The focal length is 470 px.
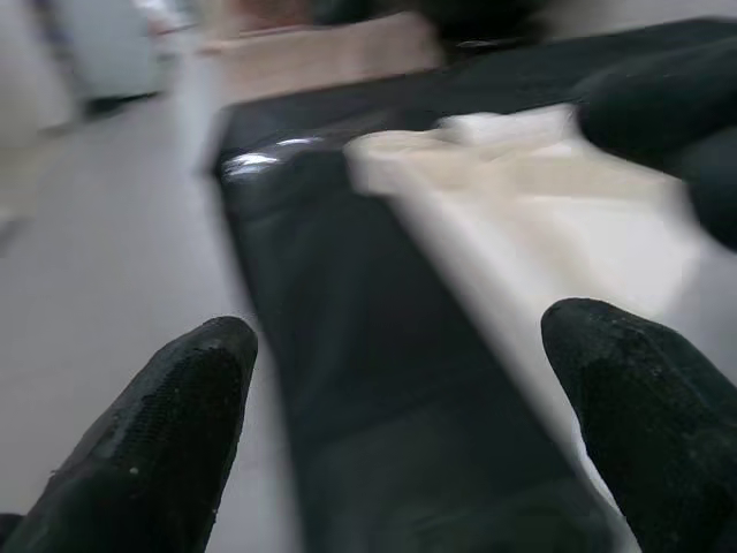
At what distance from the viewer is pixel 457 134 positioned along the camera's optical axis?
0.390 metres

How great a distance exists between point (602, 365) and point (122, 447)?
72mm

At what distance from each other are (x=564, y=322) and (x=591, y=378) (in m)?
0.015

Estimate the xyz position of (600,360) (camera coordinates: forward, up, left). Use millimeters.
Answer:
(77, -14, -38)

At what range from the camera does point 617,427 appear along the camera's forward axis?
0.241ft

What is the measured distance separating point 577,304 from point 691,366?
0.028m

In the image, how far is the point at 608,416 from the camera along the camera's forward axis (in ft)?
0.249

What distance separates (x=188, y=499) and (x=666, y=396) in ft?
0.225

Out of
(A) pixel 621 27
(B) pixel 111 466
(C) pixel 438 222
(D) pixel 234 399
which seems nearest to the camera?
(B) pixel 111 466

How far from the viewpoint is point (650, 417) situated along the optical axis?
66 mm

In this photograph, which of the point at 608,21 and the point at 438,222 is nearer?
the point at 438,222

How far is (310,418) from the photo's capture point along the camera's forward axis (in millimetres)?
232

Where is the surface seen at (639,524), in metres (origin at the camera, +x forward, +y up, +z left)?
(0.069, -0.037, -0.040)

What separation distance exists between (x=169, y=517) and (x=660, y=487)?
0.219ft

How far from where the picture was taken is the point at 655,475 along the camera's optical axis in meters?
0.065

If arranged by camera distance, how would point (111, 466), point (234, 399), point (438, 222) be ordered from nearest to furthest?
1. point (111, 466)
2. point (234, 399)
3. point (438, 222)

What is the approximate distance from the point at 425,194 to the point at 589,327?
0.879 feet

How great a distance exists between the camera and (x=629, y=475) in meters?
0.071

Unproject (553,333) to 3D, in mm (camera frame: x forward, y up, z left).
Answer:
(97, -12, -37)

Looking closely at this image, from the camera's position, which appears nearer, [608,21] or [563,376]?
[563,376]

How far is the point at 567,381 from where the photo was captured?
9.0cm

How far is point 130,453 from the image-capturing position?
0.060 metres

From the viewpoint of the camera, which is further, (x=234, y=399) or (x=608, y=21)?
(x=608, y=21)
